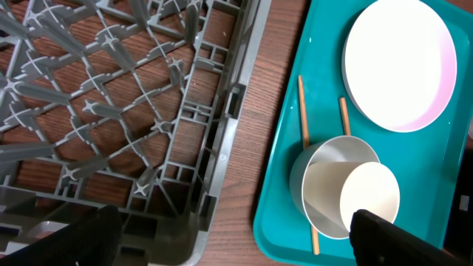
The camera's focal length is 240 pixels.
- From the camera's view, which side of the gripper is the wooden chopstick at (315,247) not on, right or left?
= left
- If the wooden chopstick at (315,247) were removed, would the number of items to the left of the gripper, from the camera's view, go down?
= no
